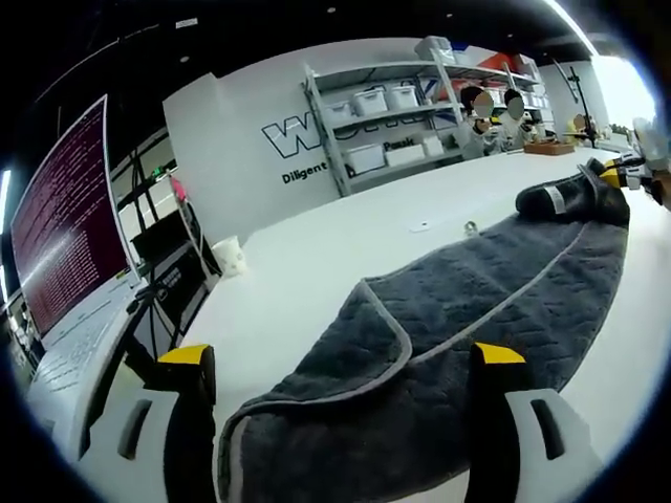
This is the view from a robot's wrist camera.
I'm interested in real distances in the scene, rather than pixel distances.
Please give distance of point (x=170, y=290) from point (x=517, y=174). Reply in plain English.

Point (x=517, y=174) lies at a distance from point (x=170, y=290) of about 8.2 feet.

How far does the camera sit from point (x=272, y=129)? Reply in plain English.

The distance between the lens and point (x=272, y=129) is 7.2 feet.

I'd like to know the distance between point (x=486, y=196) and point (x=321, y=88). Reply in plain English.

Between point (x=486, y=196) and point (x=321, y=88), the distance is 7.7 feet.

